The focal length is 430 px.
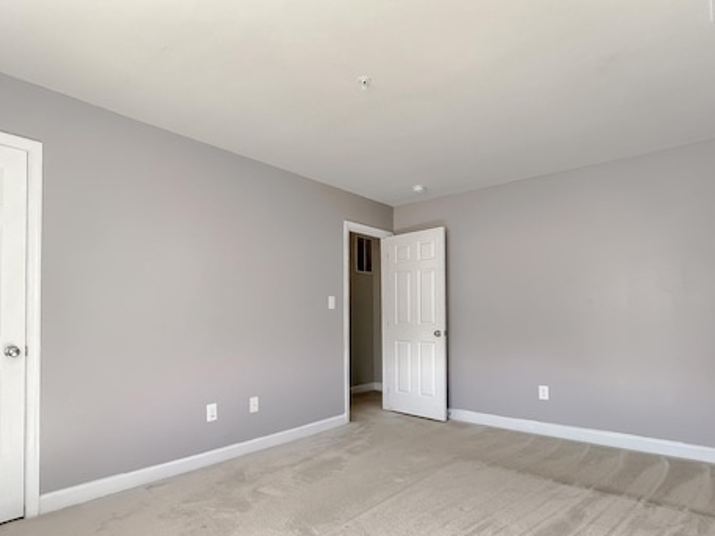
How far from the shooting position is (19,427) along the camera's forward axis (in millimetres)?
2246

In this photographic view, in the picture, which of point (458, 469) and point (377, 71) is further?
point (458, 469)

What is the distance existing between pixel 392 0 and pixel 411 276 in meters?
3.18

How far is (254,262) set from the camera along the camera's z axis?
359 centimetres

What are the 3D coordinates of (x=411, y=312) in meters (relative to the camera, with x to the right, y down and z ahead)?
(0.60, 0.52, 4.76)

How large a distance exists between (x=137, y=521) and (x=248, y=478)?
0.75m

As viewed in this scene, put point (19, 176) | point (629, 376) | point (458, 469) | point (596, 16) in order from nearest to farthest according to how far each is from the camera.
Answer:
point (596, 16) < point (19, 176) < point (458, 469) < point (629, 376)

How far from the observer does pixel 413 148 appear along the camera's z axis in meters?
3.47

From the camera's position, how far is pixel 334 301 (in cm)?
427

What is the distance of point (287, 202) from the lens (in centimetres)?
392

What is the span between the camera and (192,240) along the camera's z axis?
124 inches

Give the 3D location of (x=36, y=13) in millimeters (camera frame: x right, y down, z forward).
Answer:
(-1394, -1094, 1959)

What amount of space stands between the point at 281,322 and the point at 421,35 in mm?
2445

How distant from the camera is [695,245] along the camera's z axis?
11.1 ft

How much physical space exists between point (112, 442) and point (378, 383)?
14.2 ft

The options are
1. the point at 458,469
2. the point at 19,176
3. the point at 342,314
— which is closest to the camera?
the point at 19,176

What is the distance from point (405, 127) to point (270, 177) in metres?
1.30

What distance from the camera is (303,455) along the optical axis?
3.26 metres

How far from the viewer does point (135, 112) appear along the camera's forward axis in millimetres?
2839

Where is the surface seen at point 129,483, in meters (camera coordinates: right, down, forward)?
(-1.47, 1.39, 2.62)

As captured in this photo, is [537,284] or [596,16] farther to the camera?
[537,284]

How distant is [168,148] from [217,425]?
6.74 feet

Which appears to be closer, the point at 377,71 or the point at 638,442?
the point at 377,71
